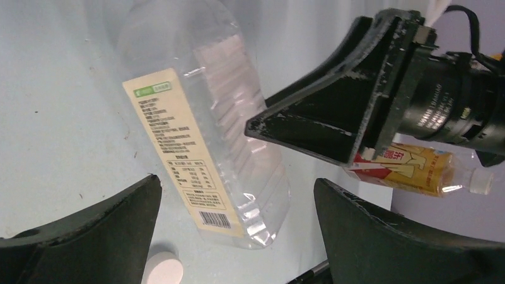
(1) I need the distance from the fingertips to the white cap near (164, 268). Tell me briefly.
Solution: 15.7 centimetres from the fingertips.
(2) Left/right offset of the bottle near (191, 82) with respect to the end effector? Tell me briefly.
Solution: Best guess: 2.6 centimetres to the left.
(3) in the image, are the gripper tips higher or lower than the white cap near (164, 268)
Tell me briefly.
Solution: The gripper tips are higher in the image.
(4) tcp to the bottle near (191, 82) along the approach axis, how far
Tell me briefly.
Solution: 5.7 centimetres or so.
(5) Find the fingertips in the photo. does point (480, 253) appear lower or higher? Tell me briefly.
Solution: Point (480, 253) is lower in the photo.
